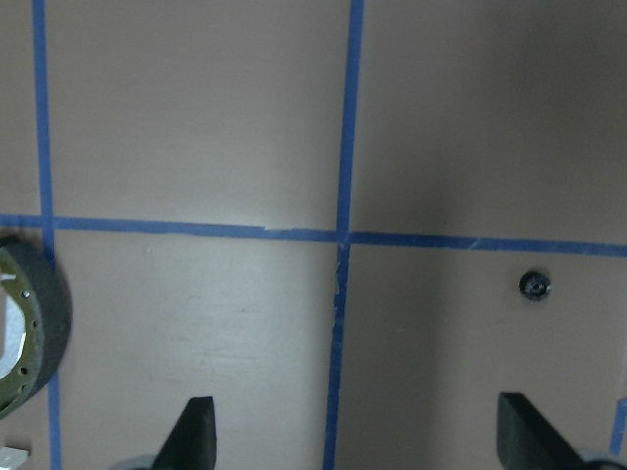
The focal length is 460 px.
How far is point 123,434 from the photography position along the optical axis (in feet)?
1.320

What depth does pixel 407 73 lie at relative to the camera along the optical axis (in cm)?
34.5

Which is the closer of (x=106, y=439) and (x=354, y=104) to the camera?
(x=354, y=104)

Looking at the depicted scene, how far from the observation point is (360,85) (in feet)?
1.143

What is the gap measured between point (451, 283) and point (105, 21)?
334 millimetres

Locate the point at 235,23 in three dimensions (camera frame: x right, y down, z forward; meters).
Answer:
(-0.058, -0.157, 0.345)

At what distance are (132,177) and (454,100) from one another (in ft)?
0.839

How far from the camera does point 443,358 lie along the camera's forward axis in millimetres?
380

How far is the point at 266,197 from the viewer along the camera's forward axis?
0.365 meters

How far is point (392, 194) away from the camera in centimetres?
36.0

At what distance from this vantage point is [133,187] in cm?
36.8

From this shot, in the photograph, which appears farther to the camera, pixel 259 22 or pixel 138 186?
pixel 138 186

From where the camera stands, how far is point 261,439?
0.398m

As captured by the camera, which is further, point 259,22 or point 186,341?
point 186,341

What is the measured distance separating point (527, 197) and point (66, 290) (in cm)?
37.8

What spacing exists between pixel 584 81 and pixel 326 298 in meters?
0.254

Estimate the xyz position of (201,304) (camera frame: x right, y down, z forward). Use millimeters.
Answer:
(-92, 57, 381)

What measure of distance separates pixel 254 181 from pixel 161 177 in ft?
0.241

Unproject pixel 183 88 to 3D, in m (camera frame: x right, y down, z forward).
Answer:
(-0.099, -0.112, 0.354)

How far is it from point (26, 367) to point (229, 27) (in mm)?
316

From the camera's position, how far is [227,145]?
36.0cm
